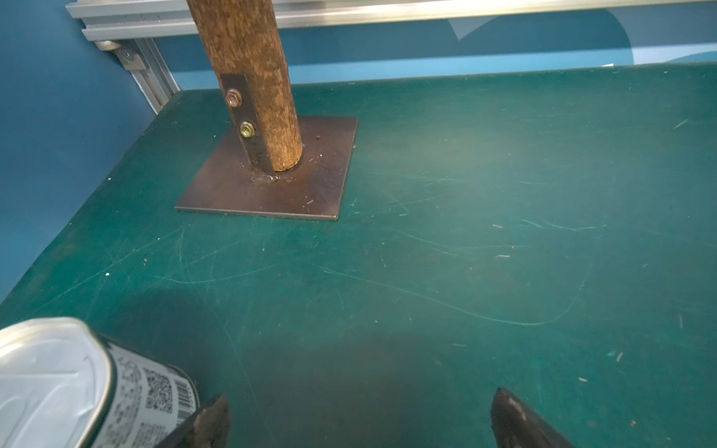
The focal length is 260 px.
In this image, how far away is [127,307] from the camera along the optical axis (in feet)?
0.579

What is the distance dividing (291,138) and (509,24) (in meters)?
0.292

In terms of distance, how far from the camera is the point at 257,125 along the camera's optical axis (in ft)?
0.711

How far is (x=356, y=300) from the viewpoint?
169 mm

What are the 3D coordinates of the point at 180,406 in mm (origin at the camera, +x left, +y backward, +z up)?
(89, -123, -85)

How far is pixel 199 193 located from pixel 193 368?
14.5 centimetres

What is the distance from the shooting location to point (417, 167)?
247 millimetres

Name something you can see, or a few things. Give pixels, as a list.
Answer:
- tin can (69, 395)

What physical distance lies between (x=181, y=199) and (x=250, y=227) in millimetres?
76

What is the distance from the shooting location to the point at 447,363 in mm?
142

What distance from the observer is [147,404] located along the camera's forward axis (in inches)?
4.18

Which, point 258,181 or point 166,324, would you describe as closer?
point 166,324

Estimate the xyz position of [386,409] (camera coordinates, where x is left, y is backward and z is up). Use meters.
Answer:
(-0.014, -0.128, -0.090)

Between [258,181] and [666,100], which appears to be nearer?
[258,181]

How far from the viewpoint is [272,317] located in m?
0.165

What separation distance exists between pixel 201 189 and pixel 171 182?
0.137 ft

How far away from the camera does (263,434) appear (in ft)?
0.402

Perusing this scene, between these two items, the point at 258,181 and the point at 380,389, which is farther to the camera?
the point at 258,181
